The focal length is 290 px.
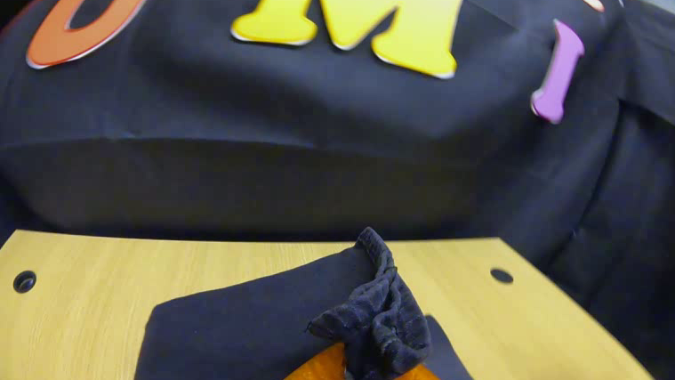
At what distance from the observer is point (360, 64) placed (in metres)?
0.360

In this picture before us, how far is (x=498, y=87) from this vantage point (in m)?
0.410

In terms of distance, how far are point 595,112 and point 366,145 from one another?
68.1cm

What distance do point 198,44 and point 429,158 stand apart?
1.345 feet

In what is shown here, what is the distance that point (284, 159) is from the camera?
399 millimetres

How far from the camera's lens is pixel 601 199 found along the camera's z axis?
613 millimetres

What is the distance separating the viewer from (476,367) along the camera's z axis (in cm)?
22.9

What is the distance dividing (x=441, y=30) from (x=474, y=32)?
6.6cm

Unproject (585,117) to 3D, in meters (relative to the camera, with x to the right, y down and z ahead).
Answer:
(0.630, -0.247, 0.511)

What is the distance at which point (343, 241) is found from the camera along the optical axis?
50.3cm

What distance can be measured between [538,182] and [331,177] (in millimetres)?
515

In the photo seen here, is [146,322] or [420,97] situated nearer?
[146,322]

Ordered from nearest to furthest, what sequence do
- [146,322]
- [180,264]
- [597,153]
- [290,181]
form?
1. [146,322]
2. [180,264]
3. [290,181]
4. [597,153]

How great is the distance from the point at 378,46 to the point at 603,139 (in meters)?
0.770

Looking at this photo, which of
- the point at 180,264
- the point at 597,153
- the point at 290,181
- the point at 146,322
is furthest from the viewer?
the point at 597,153

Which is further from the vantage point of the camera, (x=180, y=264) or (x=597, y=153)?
(x=597, y=153)

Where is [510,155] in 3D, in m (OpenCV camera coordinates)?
(0.348, -0.092, 0.503)

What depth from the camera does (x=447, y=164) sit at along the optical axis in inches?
18.61

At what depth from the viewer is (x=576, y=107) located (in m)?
0.488

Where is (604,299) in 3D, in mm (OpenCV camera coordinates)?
(839, 361, 532)

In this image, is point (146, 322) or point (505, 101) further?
point (505, 101)

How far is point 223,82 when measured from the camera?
1.081 ft
